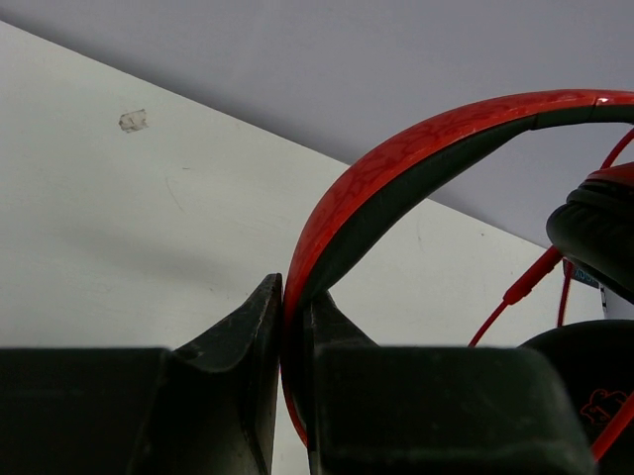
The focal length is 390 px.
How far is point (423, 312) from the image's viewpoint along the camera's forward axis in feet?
1.671

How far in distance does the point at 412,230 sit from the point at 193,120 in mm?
313

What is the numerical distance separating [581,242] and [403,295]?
1.262ft

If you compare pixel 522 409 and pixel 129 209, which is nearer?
pixel 522 409

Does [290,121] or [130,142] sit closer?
[130,142]

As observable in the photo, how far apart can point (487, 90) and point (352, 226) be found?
0.335m

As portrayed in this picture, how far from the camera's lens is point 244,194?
431 millimetres

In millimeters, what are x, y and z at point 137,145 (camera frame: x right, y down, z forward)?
(-174, -96, 389)

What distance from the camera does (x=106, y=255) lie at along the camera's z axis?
35.3cm

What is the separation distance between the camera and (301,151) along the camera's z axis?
481 mm

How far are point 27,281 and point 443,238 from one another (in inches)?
19.31

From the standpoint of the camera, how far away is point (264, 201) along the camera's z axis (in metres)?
0.441

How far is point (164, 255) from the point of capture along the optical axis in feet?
1.238

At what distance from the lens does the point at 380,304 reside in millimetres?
481

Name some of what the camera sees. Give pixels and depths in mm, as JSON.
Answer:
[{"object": "headphones", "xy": [396, 188], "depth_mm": 102}]

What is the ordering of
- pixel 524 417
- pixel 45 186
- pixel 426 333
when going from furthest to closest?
1. pixel 426 333
2. pixel 45 186
3. pixel 524 417

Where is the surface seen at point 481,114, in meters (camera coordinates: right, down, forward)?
(0.044, -0.033, 0.100)

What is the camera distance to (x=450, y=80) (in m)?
0.361
